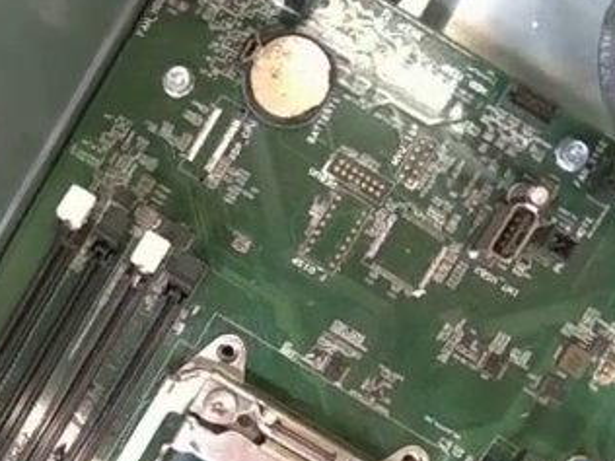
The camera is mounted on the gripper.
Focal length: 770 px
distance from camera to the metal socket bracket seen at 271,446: 19.4 cm
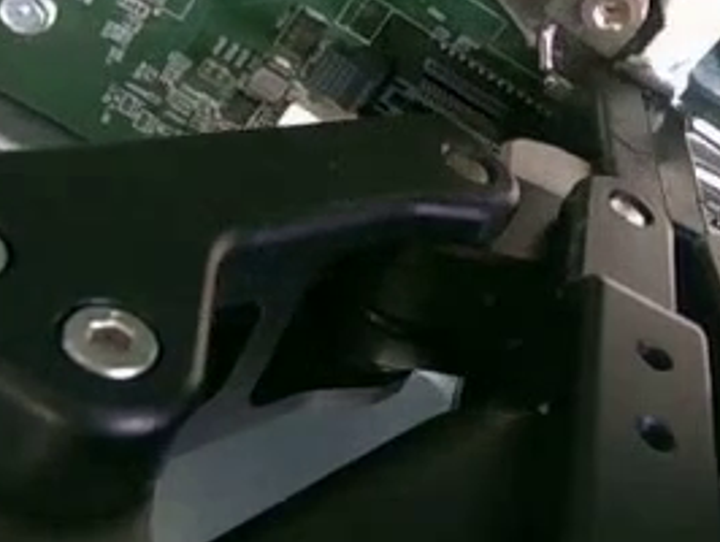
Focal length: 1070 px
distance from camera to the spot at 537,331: 10.3 cm
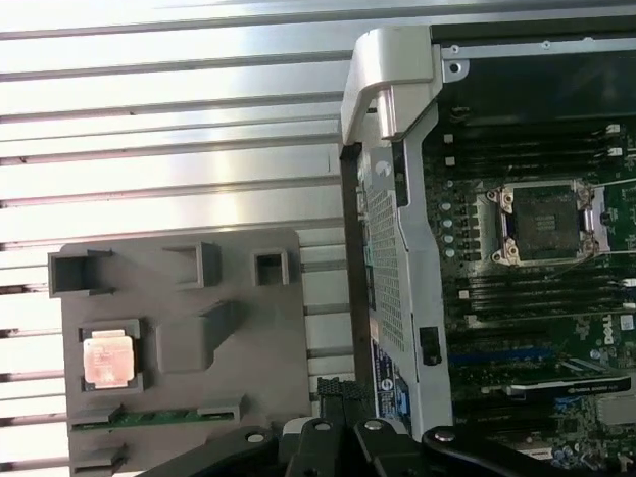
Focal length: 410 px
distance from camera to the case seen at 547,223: 36.2 cm
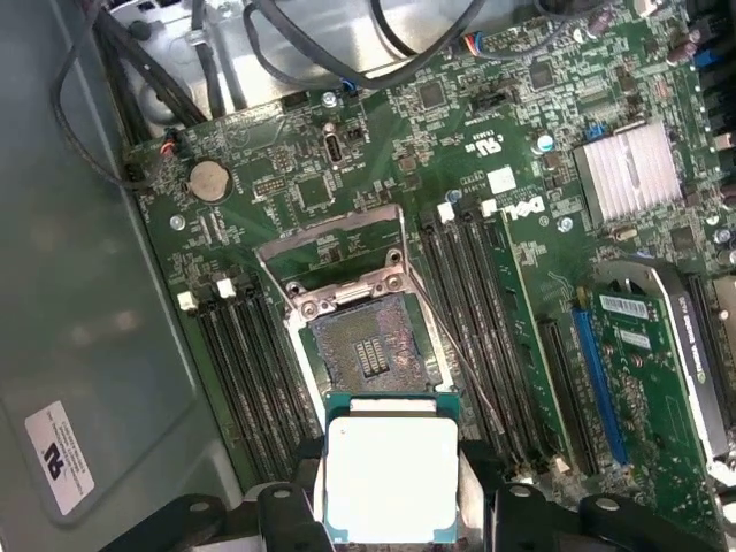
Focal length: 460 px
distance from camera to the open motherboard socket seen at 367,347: 24.4 cm
